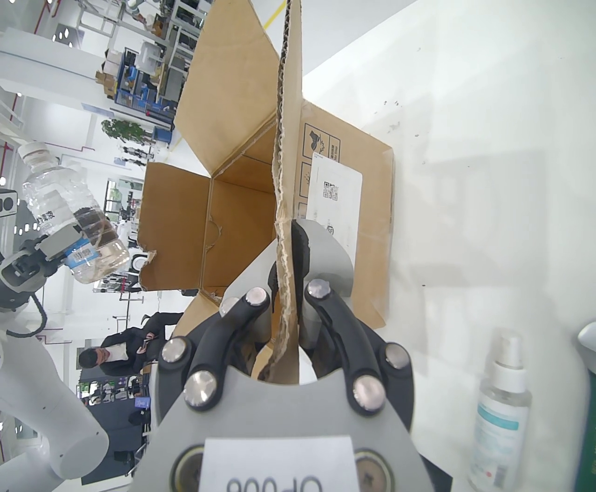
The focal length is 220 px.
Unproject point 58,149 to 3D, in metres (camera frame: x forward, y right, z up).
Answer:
(4.852, -5.411, 2.016)

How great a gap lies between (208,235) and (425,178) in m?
0.323

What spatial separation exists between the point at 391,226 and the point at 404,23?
11.97 inches

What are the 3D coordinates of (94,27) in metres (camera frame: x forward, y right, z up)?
(3.810, -3.773, 4.040)

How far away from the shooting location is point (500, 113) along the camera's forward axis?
20.8cm

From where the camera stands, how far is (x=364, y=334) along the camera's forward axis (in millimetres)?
71

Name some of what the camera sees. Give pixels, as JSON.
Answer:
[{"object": "bottle", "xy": [71, 220]}]

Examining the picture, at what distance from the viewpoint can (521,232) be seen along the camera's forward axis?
0.619 feet

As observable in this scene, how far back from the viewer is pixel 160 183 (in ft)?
1.050

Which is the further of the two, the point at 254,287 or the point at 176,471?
the point at 254,287

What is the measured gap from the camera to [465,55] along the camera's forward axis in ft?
0.775

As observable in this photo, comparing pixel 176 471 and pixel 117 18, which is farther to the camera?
pixel 117 18

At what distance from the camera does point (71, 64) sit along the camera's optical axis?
3960 mm

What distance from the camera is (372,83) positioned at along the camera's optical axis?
0.343 metres

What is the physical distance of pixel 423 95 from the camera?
276 mm

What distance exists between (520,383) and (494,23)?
0.362 metres

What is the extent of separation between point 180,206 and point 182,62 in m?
5.343

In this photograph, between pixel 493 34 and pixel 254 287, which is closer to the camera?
pixel 254 287
